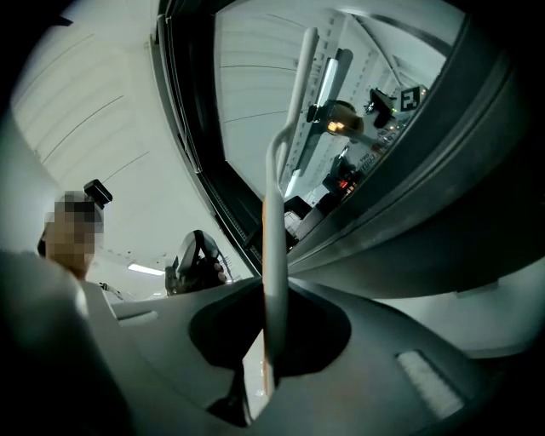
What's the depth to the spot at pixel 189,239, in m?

0.17

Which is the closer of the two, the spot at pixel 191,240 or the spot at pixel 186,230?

spot at pixel 191,240

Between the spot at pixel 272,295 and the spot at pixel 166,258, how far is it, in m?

4.00

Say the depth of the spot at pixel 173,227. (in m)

2.22

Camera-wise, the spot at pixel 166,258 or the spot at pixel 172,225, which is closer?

spot at pixel 172,225

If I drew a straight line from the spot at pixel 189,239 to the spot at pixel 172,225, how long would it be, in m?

2.76

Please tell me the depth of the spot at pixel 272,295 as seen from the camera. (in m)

0.08

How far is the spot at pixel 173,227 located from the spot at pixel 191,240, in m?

2.83

